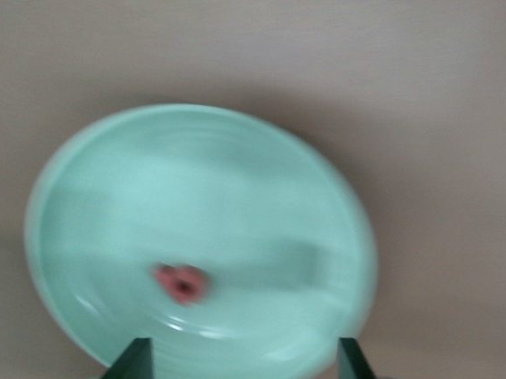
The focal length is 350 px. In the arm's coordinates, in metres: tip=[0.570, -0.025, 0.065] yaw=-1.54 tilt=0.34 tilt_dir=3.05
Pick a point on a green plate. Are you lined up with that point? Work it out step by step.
Green plate: pixel (210, 189)
Going straight down, the gripper lands at: (255, 268)
Error right in the picture ≈ -0.026 m
Error up in the picture ≈ 0.055 m
Picture right, in the arm's axes = (cos(yaw), sin(yaw)) = (cos(-1.54), sin(-1.54)) = (0.031, -1.000)
Picture up, in the arm's axes = (-sin(yaw), cos(yaw)) = (1.000, 0.031)
Move = error right * picture right + error up * picture up = -0.026 * (0.031, -1.000) + 0.055 * (1.000, 0.031) = (0.054, 0.028) m
Target = tip + move = (0.570, -0.025) + (0.054, 0.028) = (0.624, 0.003) m
Length of the move = sqrt(0.054^2 + 0.028^2) = 0.061 m
Lined up (within 0.02 m)? 0.061 >= 0.02, so no
